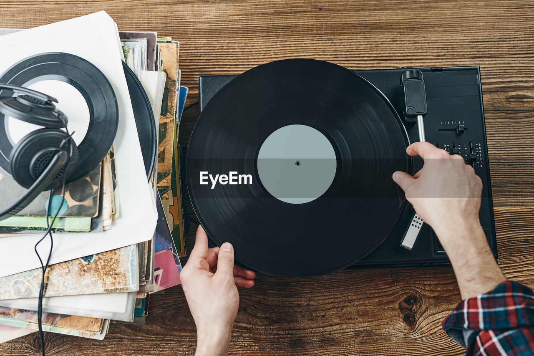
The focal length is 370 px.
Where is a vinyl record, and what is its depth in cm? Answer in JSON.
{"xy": [298, 167], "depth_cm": 52.4}
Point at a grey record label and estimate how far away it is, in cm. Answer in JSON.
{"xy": [296, 164], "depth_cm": 52.4}
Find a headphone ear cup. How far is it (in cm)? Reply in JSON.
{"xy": [40, 157], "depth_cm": 43.2}
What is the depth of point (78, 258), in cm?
48.8
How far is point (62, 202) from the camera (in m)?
0.46
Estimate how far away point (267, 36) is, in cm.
63.1
